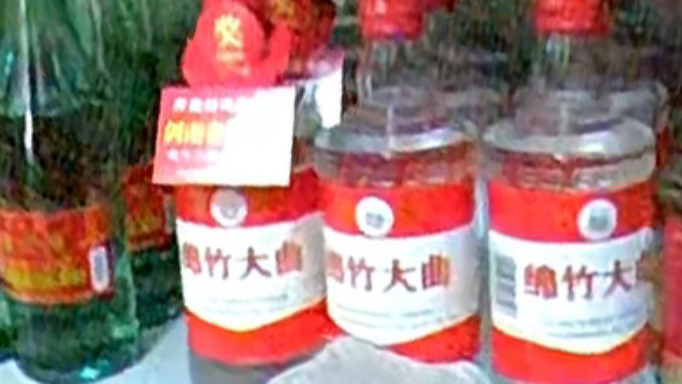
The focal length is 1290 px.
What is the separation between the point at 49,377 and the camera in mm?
700

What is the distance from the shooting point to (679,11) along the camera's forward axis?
674 mm

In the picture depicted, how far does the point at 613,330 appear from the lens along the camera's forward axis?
0.602 metres

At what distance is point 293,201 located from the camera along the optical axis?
627mm

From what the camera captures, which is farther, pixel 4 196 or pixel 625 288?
pixel 4 196

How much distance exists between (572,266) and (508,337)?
0.047 metres

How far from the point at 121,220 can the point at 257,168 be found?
0.129 metres

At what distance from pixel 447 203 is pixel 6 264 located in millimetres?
250

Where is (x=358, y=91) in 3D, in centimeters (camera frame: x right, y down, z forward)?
(0.9, -5.2, 67.0)

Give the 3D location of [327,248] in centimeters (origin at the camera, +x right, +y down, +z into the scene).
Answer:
(-0.7, 2.8, 63.0)

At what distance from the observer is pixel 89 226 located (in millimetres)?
682

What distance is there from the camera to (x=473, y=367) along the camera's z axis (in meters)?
0.615

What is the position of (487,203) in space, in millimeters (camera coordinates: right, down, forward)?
(68, 5, 604)

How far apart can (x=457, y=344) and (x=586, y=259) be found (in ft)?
0.244

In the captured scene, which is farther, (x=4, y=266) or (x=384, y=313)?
(x=4, y=266)

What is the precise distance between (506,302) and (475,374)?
3.7 cm

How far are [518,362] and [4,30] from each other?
0.319 meters

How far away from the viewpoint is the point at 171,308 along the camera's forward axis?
734 mm

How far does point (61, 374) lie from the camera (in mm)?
703

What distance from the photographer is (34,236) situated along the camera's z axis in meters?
0.678
